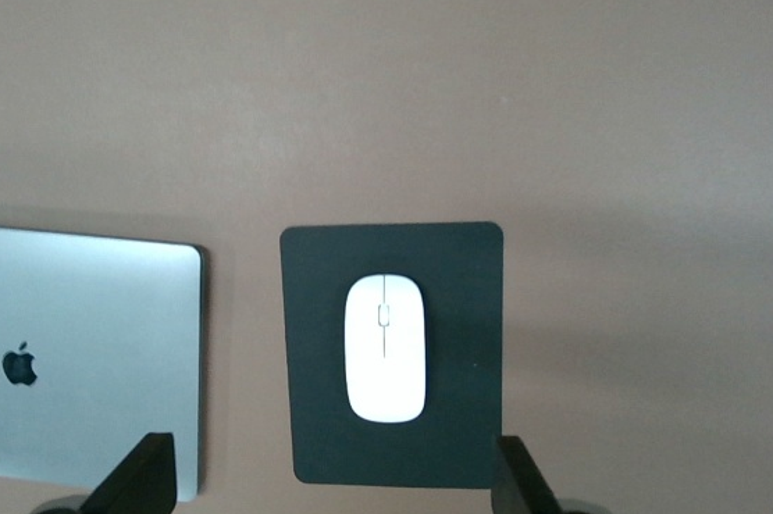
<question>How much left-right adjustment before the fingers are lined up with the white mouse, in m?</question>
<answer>0.021 to the right</answer>
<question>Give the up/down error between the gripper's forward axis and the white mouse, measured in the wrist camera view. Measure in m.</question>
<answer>0.008 up</answer>
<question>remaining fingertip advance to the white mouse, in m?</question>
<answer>0.224</answer>
